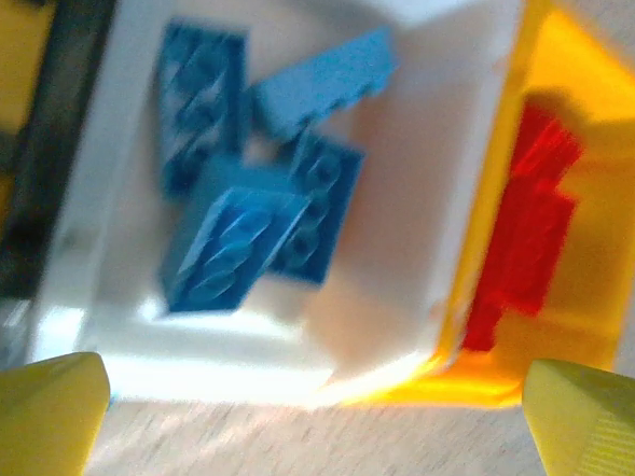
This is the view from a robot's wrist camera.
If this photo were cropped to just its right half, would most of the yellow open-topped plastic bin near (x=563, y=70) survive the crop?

Yes

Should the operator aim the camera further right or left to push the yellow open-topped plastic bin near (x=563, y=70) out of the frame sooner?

Left

